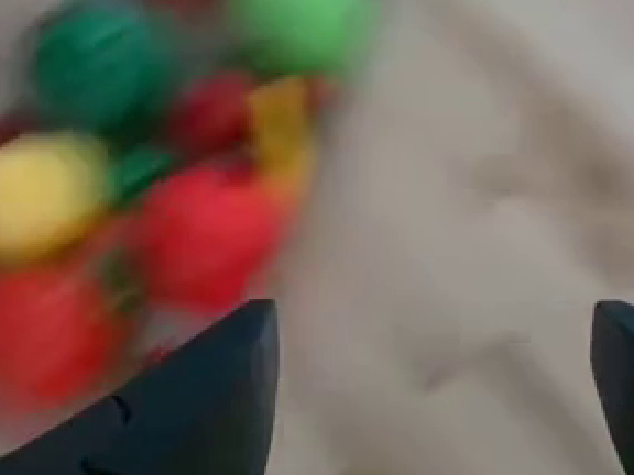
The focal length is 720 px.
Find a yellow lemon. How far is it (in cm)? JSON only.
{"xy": [25, 203], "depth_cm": 27.2}
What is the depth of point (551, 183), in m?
0.324
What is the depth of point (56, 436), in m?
0.065
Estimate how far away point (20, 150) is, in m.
0.281
